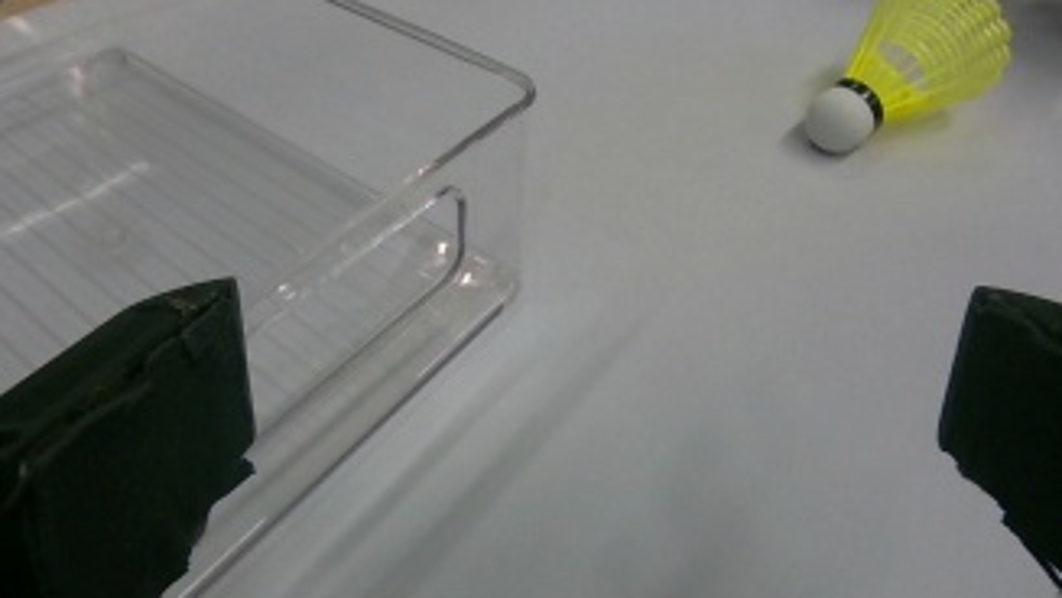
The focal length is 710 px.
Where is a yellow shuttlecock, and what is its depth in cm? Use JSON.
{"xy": [933, 53], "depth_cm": 29.0}
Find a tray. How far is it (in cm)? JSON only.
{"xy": [134, 131], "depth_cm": 29.4}
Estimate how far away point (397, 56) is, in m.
0.22
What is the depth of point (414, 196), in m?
0.16
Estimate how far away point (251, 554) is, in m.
0.18
